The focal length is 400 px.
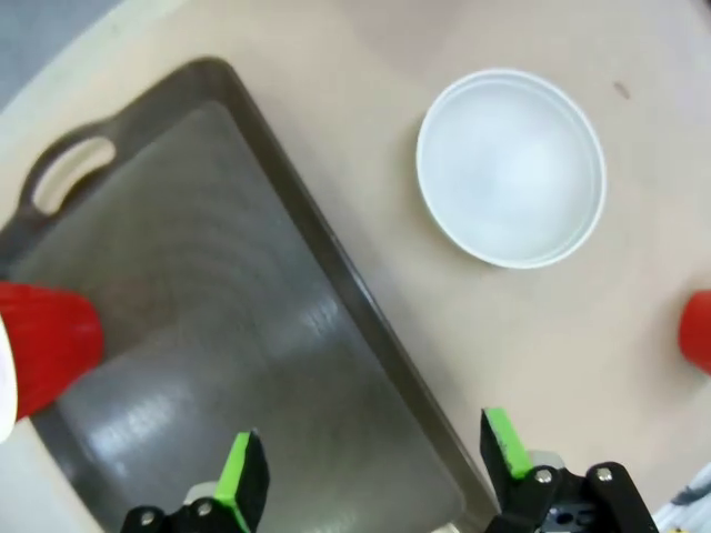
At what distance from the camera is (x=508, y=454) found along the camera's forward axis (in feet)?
0.331

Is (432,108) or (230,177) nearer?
(432,108)

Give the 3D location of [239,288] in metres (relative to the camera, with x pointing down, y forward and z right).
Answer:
(0.010, 0.248, -0.073)

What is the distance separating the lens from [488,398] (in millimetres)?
250

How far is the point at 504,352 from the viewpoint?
0.819 feet

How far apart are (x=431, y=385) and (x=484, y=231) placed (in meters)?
0.105

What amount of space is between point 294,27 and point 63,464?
381 mm

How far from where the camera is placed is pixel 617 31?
9.56 inches

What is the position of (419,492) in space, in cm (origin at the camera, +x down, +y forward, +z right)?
(15.4, 25.2, 4.5)

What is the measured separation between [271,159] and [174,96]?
0.085m

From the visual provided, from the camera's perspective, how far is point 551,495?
8.1 cm

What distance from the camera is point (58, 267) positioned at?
0.817 feet

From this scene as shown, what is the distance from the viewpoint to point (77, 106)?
249 millimetres

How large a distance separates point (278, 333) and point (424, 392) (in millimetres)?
97

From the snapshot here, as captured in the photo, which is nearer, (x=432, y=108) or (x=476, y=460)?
(x=432, y=108)

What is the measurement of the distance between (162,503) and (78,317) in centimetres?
15.7

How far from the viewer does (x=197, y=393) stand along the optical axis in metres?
0.250

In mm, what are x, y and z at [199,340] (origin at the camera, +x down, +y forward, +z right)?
(44, 249, -102)

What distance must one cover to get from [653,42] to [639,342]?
262 mm

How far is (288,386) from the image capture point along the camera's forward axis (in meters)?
0.249

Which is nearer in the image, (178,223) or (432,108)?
(432,108)
